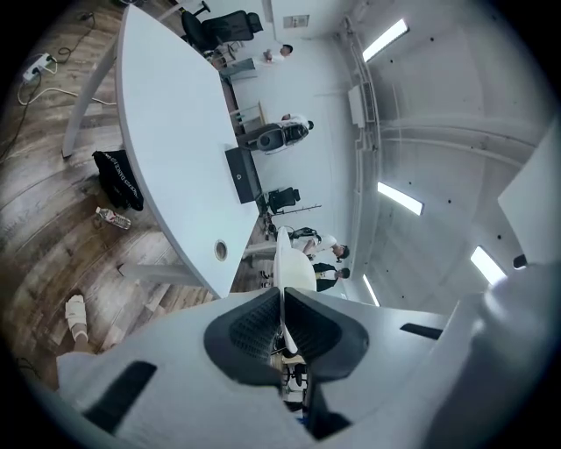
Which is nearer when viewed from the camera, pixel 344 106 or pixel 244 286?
pixel 244 286

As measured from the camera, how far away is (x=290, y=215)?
4029 millimetres

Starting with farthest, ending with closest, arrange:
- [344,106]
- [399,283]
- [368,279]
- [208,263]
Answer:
1. [368,279]
2. [399,283]
3. [344,106]
4. [208,263]

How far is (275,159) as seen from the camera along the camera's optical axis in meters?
3.234

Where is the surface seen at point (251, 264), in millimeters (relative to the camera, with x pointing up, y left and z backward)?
(-720, 527, -2258)

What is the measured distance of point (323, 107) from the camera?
99.82 inches

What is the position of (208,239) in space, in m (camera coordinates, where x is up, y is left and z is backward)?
(-0.044, 0.197, -0.332)

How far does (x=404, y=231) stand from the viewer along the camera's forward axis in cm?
280.6

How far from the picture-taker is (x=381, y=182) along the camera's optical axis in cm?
221.7

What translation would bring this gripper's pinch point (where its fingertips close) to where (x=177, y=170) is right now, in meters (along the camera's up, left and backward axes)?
(0.177, 0.247, -0.138)

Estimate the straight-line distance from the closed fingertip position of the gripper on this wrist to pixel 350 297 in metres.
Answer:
5.617

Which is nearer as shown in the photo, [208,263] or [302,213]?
[208,263]

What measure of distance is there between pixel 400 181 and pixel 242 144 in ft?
11.936

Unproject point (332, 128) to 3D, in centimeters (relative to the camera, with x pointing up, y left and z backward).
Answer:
(241.3, -130.5, -279.3)

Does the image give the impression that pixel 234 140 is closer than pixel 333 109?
Yes

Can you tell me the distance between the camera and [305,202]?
3.810 metres

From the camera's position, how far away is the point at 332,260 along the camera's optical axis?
4962 mm

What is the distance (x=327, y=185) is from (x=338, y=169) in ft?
1.772

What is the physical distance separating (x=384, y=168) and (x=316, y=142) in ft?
6.162

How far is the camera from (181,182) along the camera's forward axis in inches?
10.32

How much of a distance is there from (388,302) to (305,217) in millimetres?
4182

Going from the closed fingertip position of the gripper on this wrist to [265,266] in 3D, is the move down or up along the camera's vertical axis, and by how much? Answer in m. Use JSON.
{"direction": "down", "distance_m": 0.878}

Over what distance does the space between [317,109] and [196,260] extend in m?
3.848

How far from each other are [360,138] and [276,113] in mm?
2089

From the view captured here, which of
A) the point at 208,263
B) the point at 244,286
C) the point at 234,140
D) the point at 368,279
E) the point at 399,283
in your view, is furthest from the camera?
the point at 368,279

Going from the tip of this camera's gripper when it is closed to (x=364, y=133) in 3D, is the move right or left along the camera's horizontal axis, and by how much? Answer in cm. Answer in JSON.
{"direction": "right", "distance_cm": 188.9}

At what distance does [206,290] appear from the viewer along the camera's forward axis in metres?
1.131
